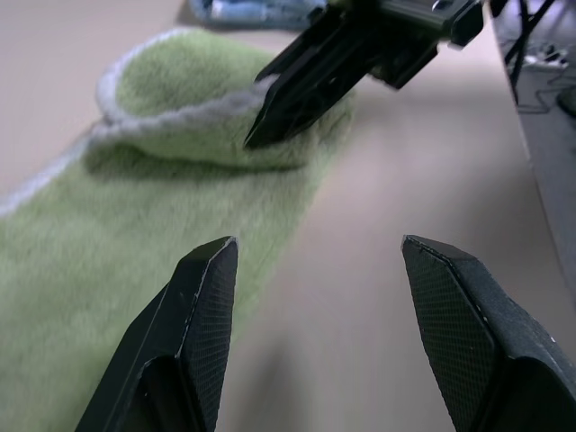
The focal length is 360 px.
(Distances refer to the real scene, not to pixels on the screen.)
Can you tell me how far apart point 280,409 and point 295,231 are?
0.250 ft

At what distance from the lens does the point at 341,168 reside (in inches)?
7.81

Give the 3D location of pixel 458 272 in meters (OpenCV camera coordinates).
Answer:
(0.035, 0.011, 0.073)

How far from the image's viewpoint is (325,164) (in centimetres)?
19.9

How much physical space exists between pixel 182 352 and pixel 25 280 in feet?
0.366

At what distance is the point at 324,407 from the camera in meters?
0.117

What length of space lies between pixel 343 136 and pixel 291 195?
0.063 meters

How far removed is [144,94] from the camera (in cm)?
17.4

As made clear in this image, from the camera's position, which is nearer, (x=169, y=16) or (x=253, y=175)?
(x=253, y=175)

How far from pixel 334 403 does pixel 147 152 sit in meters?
0.139

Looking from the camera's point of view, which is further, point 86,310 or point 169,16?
point 169,16

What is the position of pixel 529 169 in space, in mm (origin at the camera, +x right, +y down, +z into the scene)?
(145, -29, 210)

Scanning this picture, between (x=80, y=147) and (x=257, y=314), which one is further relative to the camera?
(x=80, y=147)

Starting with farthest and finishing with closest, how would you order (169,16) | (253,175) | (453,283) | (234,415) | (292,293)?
(169,16) > (253,175) > (292,293) > (234,415) > (453,283)

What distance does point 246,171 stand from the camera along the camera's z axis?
0.592 feet

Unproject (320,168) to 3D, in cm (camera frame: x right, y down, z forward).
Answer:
(1.8, -2.7, 19.5)

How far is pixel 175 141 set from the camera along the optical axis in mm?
165

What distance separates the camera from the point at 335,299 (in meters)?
0.144

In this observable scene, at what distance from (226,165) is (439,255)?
122 millimetres

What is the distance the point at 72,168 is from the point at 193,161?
0.059 m

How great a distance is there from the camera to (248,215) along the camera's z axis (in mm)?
167

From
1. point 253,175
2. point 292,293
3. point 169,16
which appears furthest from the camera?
point 169,16

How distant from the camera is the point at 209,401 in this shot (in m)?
0.069
